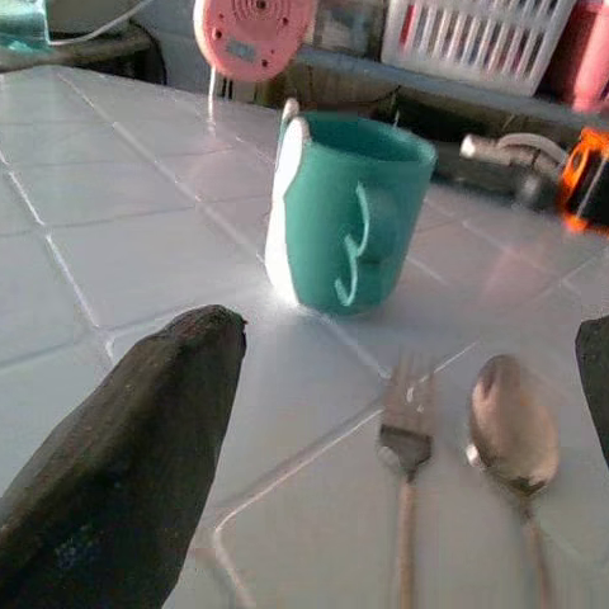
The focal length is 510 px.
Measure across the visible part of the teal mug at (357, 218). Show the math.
Physical size: about 7.2 cm
Edges: (273, 196), (411, 232)
Size in pixels = sqrt((411 - 273)^2 + (232 - 196)^2) = 143 px
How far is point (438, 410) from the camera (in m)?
0.24
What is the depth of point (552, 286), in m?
0.39
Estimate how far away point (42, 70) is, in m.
0.63
